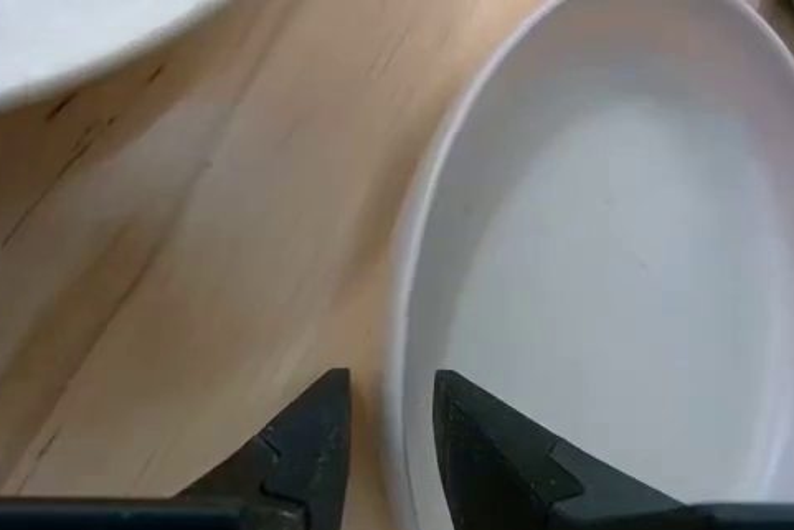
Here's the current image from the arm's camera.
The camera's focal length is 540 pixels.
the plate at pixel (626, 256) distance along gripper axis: 4.9 cm
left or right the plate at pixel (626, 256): right
